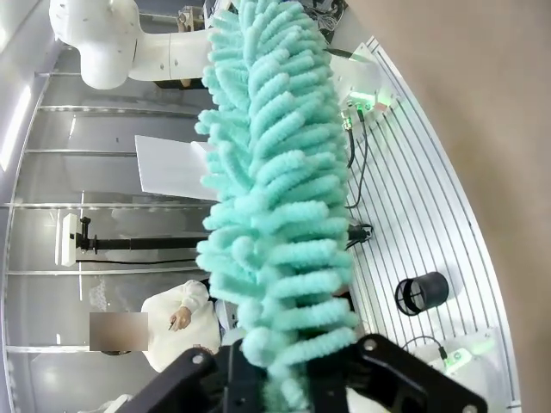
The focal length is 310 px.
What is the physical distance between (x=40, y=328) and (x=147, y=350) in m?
1.377

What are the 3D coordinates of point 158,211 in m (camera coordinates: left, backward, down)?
(1.105, -2.785, -0.016)

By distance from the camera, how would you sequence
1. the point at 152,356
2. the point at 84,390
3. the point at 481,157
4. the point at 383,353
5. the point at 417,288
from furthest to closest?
1. the point at 84,390
2. the point at 152,356
3. the point at 417,288
4. the point at 481,157
5. the point at 383,353

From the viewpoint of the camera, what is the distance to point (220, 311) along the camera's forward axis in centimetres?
157.0

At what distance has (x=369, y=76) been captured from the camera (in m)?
0.756

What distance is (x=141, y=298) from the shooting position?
2280 millimetres

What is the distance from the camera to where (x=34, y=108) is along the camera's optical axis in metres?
2.476

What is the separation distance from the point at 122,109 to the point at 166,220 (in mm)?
1391

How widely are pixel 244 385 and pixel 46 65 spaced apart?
399.8 centimetres

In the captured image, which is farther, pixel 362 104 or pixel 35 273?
pixel 35 273

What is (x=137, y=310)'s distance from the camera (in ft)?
7.291

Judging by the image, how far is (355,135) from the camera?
0.855 metres

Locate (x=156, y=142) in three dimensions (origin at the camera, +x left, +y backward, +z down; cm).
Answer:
(38.8, -93.6, -22.8)

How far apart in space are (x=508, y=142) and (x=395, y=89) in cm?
42.2

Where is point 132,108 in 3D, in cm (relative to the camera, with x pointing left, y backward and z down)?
(159.6, -305.5, -115.5)

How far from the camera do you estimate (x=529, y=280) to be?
0.329 metres

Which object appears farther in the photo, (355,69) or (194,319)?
(194,319)

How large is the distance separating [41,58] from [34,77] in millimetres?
263

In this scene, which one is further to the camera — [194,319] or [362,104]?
[194,319]

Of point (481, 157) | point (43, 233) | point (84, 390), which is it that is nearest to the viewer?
point (481, 157)

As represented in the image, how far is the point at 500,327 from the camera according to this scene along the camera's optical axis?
18.30 inches

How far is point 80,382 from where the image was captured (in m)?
1.793

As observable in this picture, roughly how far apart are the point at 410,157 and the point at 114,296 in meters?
2.349
